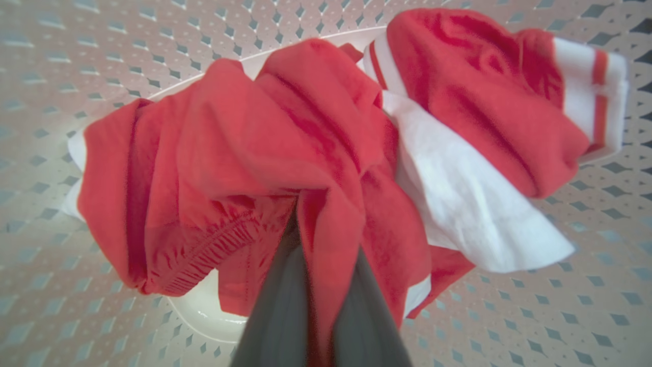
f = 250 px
From the camera, how far is point (76, 255), in m? Depth: 0.113 m.
Compare the depth of point (533, 355) and point (214, 351). Which is farther? Point (214, 351) is more distant.
Please tell me the depth of point (548, 318) as seen from the camera. In m, please. Around 0.129 m.
Point (548, 318) from point (134, 34), distance, in m? They're about 0.238 m apart.
Tell which is farther away: point (601, 282) or point (134, 34). Point (601, 282) is farther.
From this vantage point, how far off is point (518, 323), in m? Close to 0.135 m.
distance point (518, 323) and point (76, 255)
In m, please. Estimated: 0.234 m.
